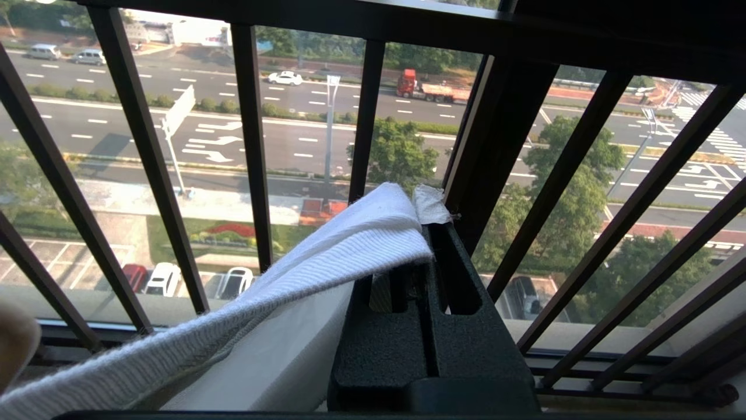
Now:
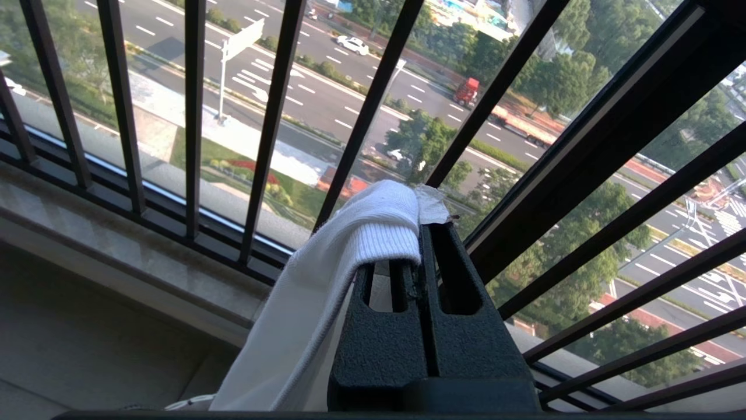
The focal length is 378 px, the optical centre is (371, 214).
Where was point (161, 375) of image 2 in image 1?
out of view
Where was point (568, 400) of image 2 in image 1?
[572, 374]
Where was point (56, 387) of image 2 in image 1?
out of view
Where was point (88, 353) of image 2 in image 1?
out of view
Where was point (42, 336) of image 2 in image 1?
out of view
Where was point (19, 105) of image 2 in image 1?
out of view
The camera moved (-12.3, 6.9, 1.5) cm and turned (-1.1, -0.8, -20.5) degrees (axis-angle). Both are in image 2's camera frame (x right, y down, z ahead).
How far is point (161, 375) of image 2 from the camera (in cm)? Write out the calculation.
Same point in image 1: out of view, so can't triangulate
Depth ≈ 79.6 cm
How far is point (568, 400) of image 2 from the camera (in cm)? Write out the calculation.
Same point in image 1: (572, 374)
Lens distortion: small
With the camera's turn undone = (572, 374) rotated by (1.1, 0.8, 20.5) degrees = (509, 427)
Parallax in x = 509 - 568 = -59 px
Pixels from centre = 509 - 371 = 138 px
Depth = (focal length * move right - pixels from centre * move ahead) / parallax = (378 * (-12.3) - 138 * 1.5) / (-59) = (-4649.4 - 207) / (-59) = -4856.4 / (-59) = 82.3 cm
